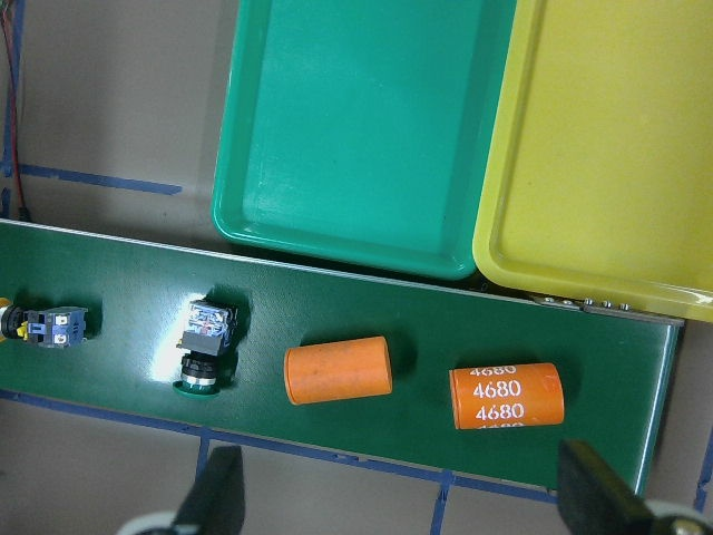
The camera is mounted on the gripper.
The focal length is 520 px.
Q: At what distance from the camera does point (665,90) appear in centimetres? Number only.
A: 45.5
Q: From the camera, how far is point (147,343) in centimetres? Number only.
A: 44.5
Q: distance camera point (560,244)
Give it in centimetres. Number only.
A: 47.5
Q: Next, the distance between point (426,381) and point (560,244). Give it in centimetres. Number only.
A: 17.9
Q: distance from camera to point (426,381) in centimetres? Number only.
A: 43.1
